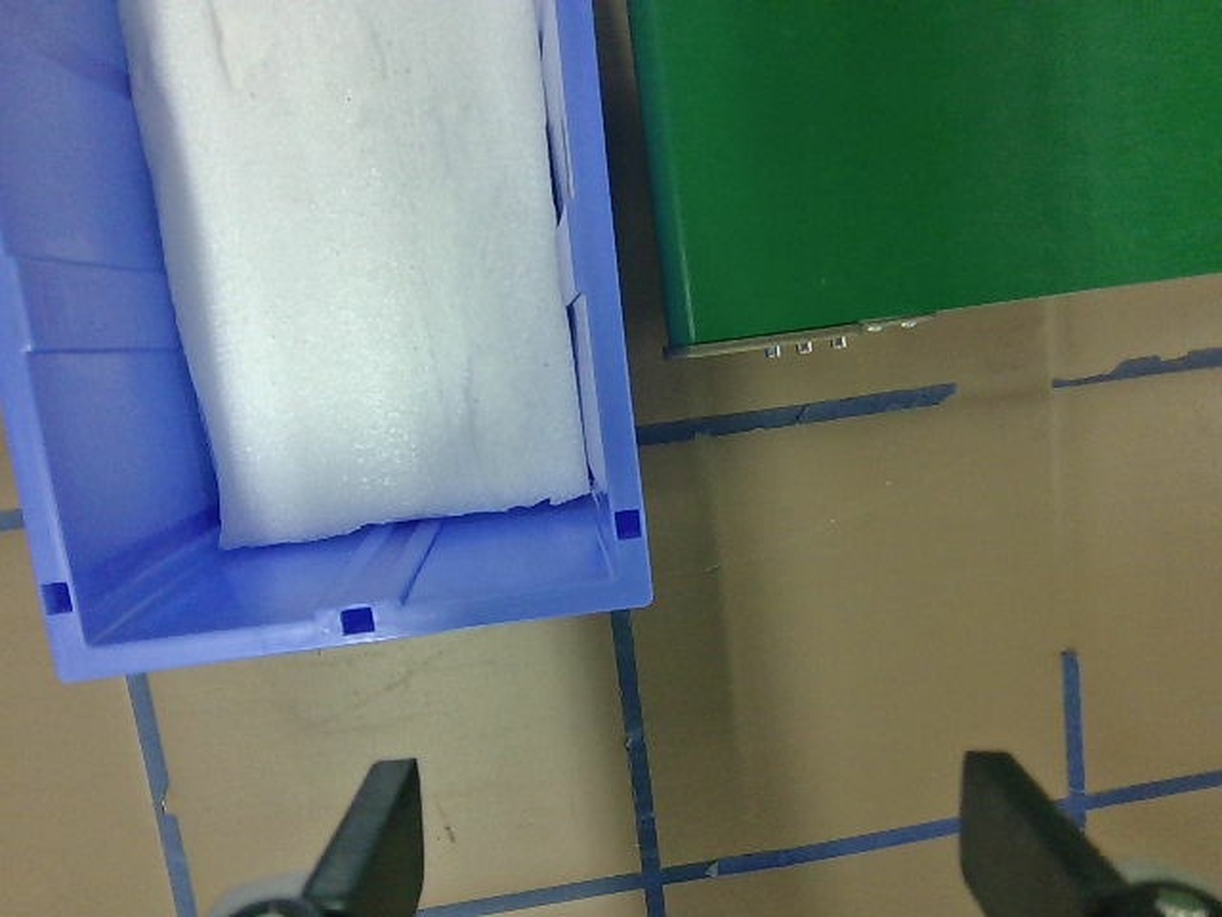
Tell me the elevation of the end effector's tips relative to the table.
0.286 metres.
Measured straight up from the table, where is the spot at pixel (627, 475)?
0.138 metres.
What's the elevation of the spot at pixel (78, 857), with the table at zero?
0.000 metres.
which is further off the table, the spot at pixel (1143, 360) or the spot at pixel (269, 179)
The spot at pixel (269, 179).
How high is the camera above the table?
0.435 metres.
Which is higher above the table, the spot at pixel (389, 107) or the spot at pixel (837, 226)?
The spot at pixel (837, 226).
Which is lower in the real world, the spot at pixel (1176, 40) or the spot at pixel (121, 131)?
The spot at pixel (121, 131).
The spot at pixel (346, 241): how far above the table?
0.035 metres.
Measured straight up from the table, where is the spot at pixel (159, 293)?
0.040 metres.
